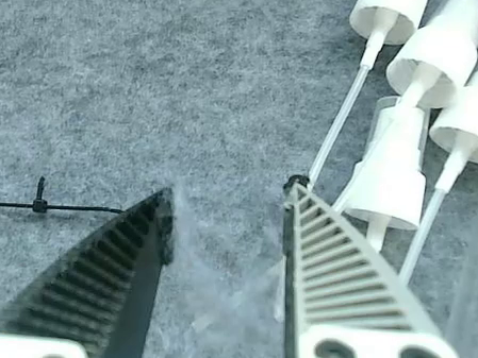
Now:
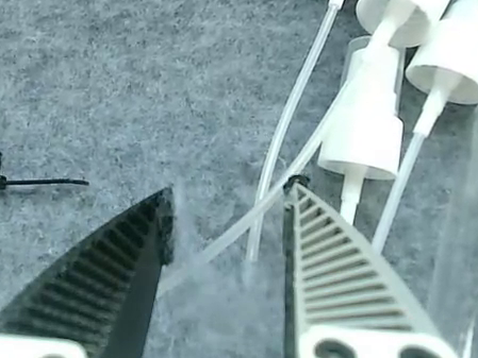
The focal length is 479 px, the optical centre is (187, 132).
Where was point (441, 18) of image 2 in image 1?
[465, 85]
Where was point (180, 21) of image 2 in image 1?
[220, 68]
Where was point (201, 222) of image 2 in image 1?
[229, 257]
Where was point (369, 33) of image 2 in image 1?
[399, 94]
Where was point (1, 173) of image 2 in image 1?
[43, 197]
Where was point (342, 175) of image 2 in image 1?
[366, 223]
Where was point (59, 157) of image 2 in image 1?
[98, 186]
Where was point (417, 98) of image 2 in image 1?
[439, 155]
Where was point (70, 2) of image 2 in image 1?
[118, 43]
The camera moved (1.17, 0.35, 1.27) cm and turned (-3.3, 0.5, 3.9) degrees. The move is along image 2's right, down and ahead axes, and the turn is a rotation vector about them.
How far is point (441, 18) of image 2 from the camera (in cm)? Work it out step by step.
Match in image 1: (465, 85)
Lens distortion: small
With the camera's turn undone = (465, 85) rotated by (3.3, -0.5, -3.9) degrees = (457, 38)
Shift in y = 38 - 18 = 20 px
Pixels from centre = 38 - 132 = -94 px
Depth = (focal length * move down - pixels from centre * move ahead) / shift = (479 * 0.35 - (-94) * 1.27) / 20 = (167.65 - (-119.38)) / 20 = 287.03 / 20 = 14.4 cm
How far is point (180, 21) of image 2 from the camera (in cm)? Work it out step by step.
Match in image 1: (220, 68)
Lens distortion: small
With the camera's turn undone = (220, 68) rotated by (3.3, -0.5, -3.9) degrees = (211, 38)
Shift in x = 211 - 180 = 31 px
Pixels from centre = 211 - 187 = 24 px
Depth = (focal length * move right - pixels from centre * move ahead) / shift = (479 * 1.17 - 24 * 1.27) / 31 = (560.43 - 30.48) / 31 = 529.95 / 31 = 17.1 cm
